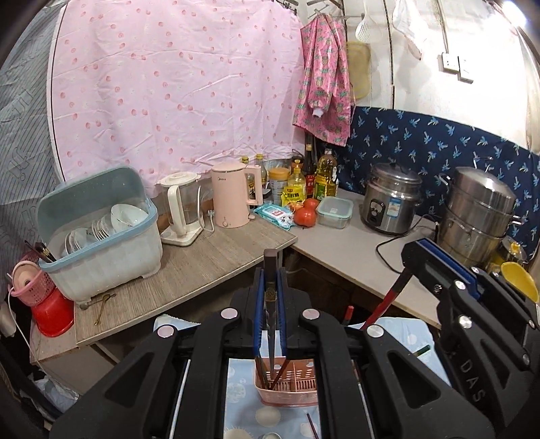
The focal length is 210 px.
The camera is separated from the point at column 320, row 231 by 825 millimetres.
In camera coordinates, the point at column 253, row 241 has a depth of 724 millimetres.
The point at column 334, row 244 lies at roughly 738 millimetres from the camera.
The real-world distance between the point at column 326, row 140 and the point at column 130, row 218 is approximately 1012 millimetres.
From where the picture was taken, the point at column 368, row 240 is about 754 millimetres away.
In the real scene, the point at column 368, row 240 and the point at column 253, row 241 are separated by 444 millimetres, point to point.
